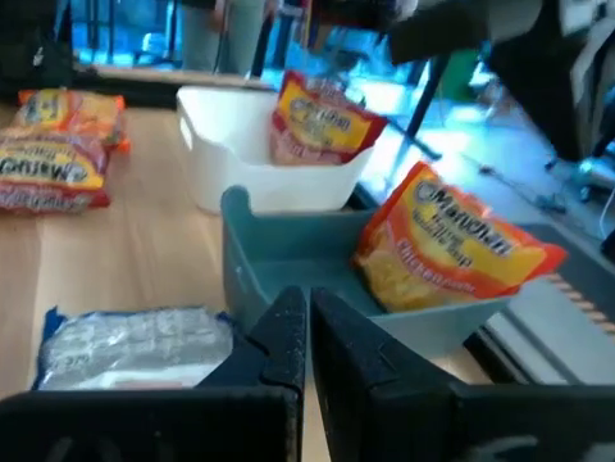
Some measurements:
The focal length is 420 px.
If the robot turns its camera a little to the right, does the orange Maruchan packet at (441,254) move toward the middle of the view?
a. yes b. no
a
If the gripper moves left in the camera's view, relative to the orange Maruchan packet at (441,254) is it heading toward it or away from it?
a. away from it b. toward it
a
